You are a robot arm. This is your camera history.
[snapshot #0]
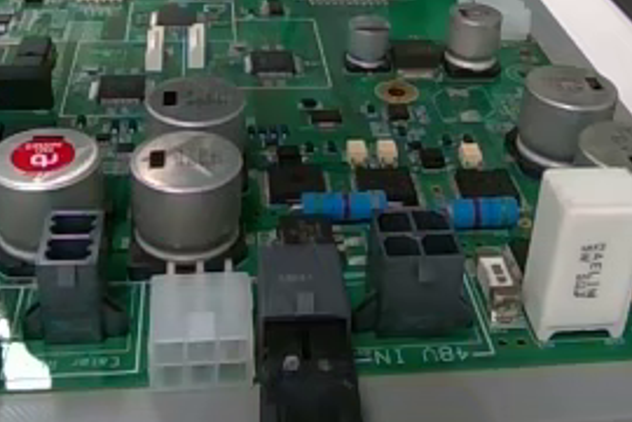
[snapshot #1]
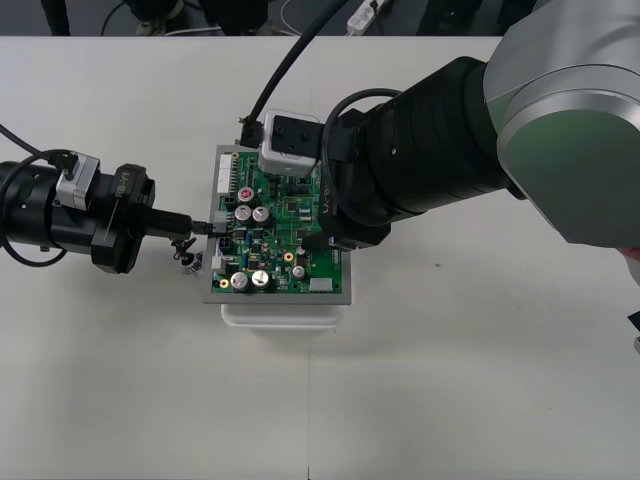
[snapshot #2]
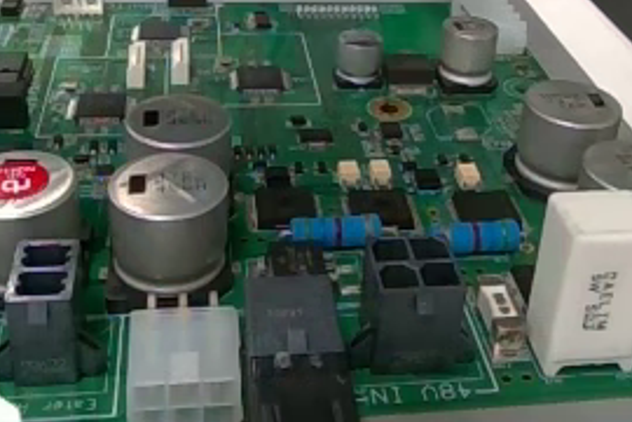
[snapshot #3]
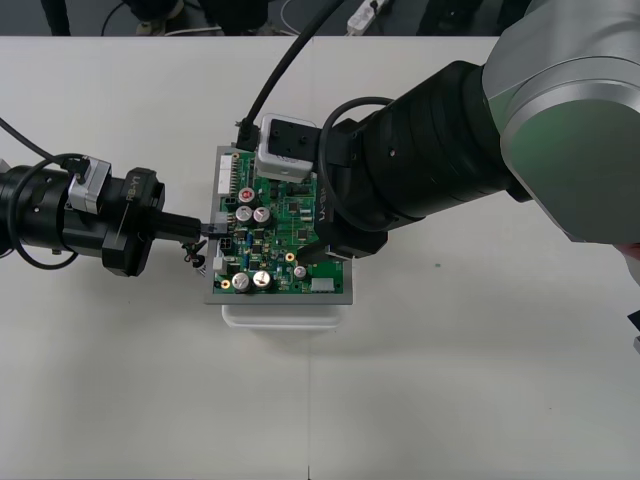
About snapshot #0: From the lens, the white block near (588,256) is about 0.13 metres away.
